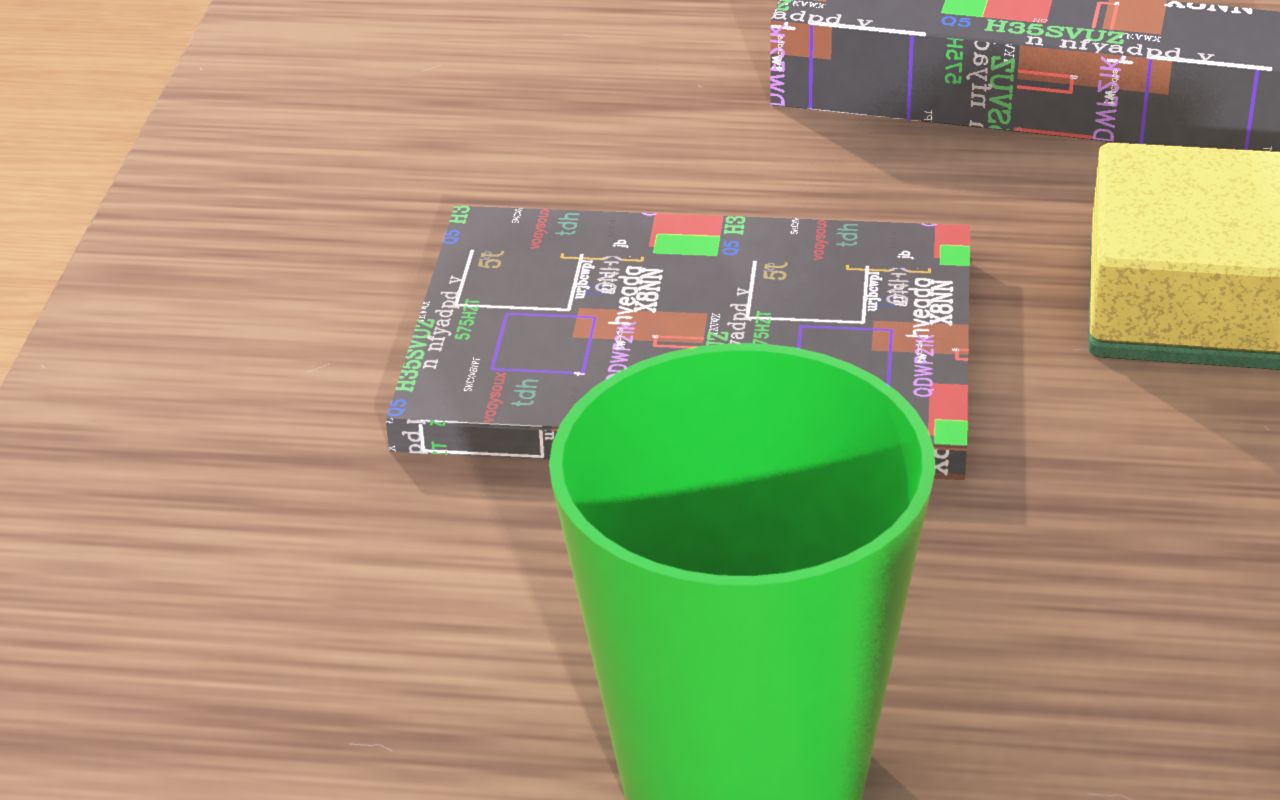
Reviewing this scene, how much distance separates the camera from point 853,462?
612 millimetres

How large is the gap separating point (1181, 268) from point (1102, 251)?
0.025 meters

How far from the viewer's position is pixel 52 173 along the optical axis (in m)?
2.522

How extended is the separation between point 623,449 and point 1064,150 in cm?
33.6

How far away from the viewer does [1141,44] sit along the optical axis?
2.863 ft

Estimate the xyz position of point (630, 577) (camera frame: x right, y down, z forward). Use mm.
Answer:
(-2, 40, 551)

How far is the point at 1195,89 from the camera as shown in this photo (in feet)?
2.850

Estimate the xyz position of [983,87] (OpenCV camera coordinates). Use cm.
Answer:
(12.7, -11.5, 89.1)

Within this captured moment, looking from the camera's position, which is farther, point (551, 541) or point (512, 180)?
point (512, 180)

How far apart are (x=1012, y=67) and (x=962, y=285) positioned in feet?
0.399

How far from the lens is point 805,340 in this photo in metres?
0.777

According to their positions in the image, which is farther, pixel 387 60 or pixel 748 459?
pixel 387 60

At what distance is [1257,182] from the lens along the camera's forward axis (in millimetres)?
796

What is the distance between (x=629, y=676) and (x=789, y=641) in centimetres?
4.6

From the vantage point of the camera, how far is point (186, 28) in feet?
9.069

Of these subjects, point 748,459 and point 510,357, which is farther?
point 510,357

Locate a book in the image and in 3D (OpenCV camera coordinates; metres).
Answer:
(664, 290), at (0.008, -0.036, 0.802)

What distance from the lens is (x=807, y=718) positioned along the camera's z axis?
57.8 centimetres
